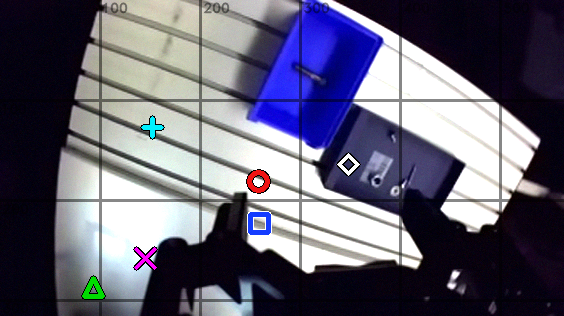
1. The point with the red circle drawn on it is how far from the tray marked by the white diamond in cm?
13.7 centimeters
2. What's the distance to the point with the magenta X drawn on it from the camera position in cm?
51.8 centimeters
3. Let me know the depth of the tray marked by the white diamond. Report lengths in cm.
46.8 centimeters
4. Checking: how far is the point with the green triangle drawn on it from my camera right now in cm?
54.8 centimeters
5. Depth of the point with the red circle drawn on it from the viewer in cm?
48.1 centimeters
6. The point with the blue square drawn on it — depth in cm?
50.7 centimeters
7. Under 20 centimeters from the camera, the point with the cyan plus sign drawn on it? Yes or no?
no
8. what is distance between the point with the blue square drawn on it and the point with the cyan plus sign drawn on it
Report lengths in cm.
22.2 centimeters
